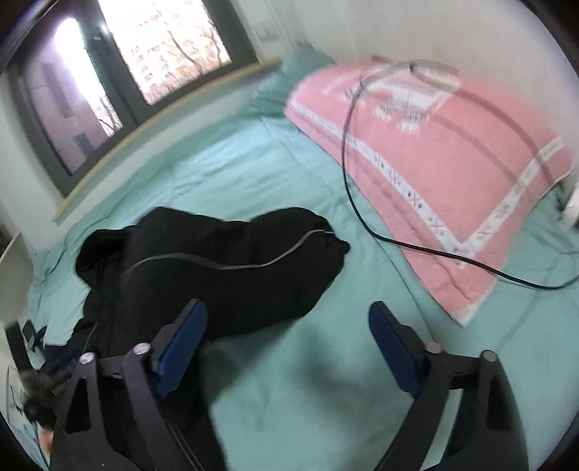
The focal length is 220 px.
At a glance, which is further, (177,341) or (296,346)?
(296,346)

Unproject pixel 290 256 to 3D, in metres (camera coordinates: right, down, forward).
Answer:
(0.001, 0.018, 0.242)

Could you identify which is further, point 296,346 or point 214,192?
point 214,192

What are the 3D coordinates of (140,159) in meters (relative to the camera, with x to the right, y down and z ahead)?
(-0.647, -0.349, 0.761)

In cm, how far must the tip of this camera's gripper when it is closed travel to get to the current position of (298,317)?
12.9

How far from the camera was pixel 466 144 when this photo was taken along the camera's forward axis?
0.19m

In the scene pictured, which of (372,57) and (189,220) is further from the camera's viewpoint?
(372,57)

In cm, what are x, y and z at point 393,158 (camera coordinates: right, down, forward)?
(14.5, -11.4, 27.1)

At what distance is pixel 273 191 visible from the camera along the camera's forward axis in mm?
433

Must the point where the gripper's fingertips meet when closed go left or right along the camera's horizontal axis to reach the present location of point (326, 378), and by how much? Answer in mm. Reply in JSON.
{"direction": "right", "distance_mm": 36}

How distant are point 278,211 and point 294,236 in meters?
0.05

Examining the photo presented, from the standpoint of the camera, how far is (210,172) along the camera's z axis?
1.973ft

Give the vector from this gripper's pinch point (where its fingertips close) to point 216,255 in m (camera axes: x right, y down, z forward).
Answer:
(-0.073, -0.022, 0.083)

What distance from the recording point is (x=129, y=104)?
2.191ft

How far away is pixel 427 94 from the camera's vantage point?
243 millimetres

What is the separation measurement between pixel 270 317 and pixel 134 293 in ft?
0.44

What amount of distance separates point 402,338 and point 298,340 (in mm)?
172

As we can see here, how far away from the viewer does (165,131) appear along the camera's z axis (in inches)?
29.22

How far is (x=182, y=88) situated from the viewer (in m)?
0.73

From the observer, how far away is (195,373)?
0.22 m

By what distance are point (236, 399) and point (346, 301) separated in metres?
0.17

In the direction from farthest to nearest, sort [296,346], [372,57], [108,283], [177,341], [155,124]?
1. [155,124]
2. [372,57]
3. [108,283]
4. [296,346]
5. [177,341]

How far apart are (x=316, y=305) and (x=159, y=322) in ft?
0.56

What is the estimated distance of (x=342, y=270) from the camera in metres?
0.27

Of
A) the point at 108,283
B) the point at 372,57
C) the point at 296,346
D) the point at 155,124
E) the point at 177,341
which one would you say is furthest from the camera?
the point at 155,124

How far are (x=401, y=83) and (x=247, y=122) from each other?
57.8cm

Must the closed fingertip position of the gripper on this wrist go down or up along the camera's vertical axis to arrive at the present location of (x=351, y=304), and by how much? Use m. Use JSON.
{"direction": "down", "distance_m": 0.035}
